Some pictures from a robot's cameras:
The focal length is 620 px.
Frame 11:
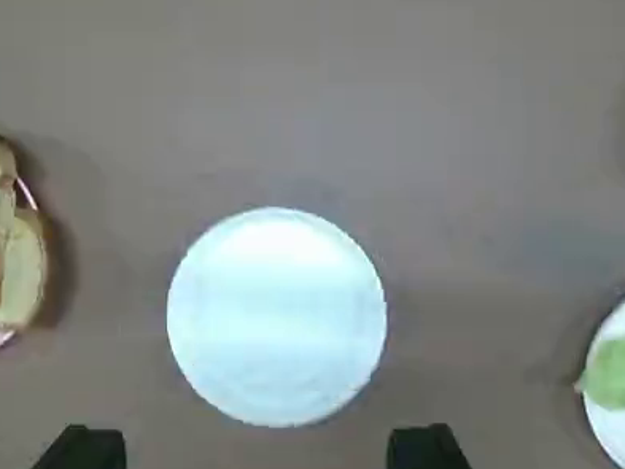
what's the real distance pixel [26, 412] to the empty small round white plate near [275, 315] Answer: 24.5 centimeters
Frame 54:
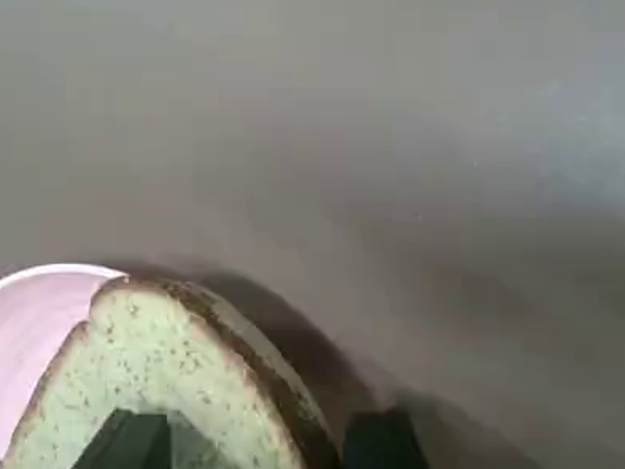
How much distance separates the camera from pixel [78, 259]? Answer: 24.8 centimeters
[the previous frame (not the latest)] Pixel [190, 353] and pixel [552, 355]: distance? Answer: 31.2 centimeters
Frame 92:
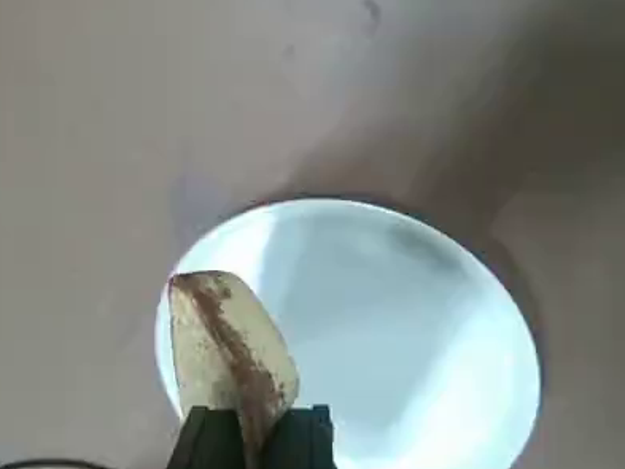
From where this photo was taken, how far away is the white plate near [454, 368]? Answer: 29.3 centimeters
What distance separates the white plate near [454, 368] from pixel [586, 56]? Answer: 14.8 centimeters
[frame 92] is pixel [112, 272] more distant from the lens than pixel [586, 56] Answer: yes
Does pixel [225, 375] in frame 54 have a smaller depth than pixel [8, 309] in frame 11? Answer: yes
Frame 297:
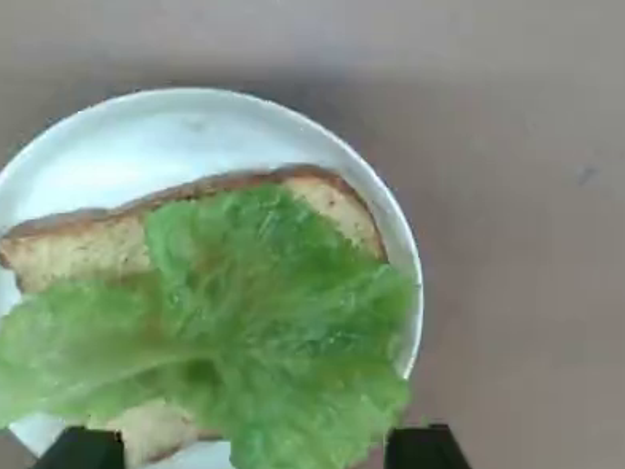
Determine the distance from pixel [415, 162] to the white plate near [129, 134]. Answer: 11.6 centimeters
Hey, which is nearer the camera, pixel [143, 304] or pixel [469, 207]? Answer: pixel [143, 304]
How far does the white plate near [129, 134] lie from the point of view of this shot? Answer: 23.6 centimeters
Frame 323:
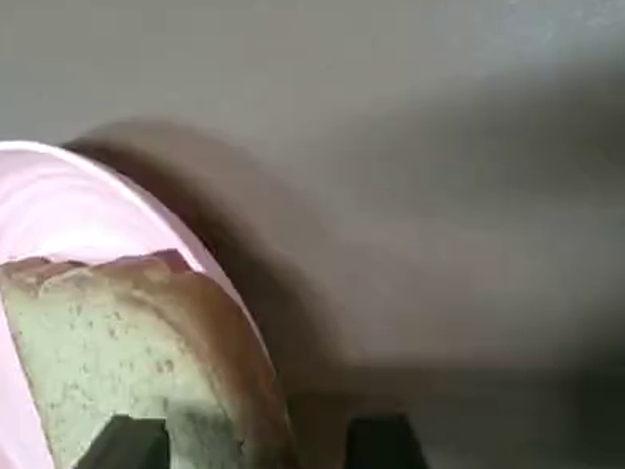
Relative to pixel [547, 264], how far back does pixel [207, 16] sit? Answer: 3.3 centimeters
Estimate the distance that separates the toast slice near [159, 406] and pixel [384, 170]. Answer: 9.1 centimeters
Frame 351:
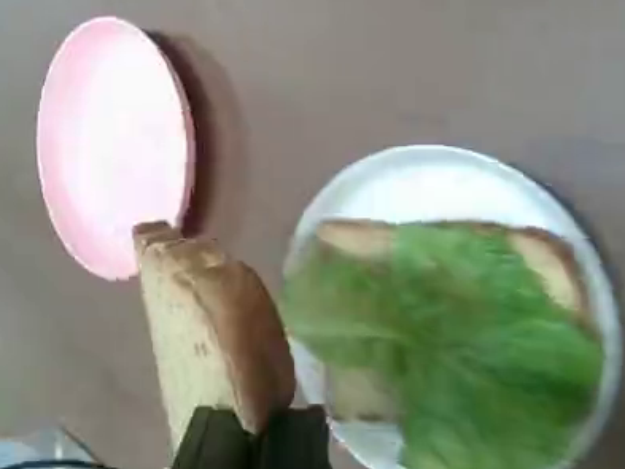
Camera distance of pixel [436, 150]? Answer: 31.1 centimeters
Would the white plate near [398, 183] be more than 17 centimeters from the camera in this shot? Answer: yes
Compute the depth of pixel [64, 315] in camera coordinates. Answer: 58.1 centimeters
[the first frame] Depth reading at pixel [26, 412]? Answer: 54.5 centimeters
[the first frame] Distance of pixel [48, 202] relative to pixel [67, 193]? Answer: 1.9 centimeters
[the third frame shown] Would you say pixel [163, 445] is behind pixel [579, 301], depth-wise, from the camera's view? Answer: yes
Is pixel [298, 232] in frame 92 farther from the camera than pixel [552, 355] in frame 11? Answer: no
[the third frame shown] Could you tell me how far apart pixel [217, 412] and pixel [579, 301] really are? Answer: 19.2 centimeters
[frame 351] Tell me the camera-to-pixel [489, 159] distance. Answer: 29.4 centimeters
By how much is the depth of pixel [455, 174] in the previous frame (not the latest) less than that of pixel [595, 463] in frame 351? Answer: 12.6 centimeters
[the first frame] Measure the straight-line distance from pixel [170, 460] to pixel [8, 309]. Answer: 19.3 centimeters
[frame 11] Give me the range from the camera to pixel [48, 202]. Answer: 53.5 centimeters
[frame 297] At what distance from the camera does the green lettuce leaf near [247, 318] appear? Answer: 22.5 centimeters
